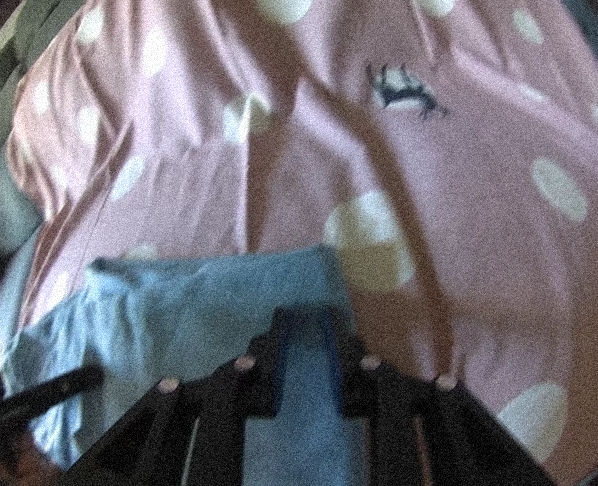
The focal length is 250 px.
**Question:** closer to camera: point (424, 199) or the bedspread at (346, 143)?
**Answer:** Point (424, 199).

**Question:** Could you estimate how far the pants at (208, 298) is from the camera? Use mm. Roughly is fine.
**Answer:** About 128 mm.

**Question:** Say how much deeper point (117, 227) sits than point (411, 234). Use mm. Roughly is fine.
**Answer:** About 81 mm.

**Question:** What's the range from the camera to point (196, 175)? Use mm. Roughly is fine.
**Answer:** About 224 mm.

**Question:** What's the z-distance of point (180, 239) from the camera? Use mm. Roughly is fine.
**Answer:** About 185 mm.

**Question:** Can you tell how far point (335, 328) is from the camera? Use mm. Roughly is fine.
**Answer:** About 99 mm.

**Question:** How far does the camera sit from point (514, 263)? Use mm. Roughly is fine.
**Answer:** About 112 mm.

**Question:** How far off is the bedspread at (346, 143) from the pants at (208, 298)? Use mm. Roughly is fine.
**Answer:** About 156 mm.

